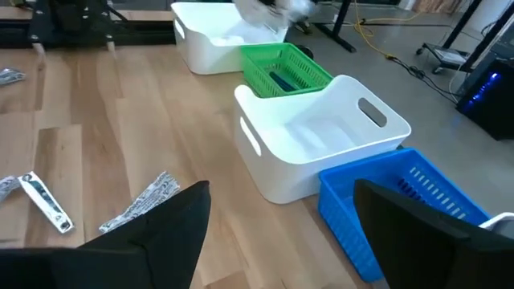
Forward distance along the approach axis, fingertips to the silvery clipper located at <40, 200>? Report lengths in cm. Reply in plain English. The approach-axis offset between the TCP and the silvery clipper located at <40, 200> is 11.4cm.
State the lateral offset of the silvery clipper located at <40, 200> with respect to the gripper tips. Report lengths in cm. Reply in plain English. The side offset from the fingertips to the silvery clipper located at <40, 200> works out to 22.2cm left.
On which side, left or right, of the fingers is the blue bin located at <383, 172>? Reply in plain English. To line up with the blue bin located at <383, 172>, the gripper must shift right.
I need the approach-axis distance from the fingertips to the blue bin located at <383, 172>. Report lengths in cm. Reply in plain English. In the gripper's forward direction, the gap from the tips to the blue bin located at <383, 172> measures 19.7cm.
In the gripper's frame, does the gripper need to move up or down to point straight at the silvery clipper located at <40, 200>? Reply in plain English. To aim directly at the silvery clipper located at <40, 200>, the end effector must shift, in its own frame, down.
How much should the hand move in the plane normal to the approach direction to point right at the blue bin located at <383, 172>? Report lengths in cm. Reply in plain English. The sideways and vertical offset from the gripper's axis to the blue bin located at <383, 172> is 14.1cm right and 9.3cm down.
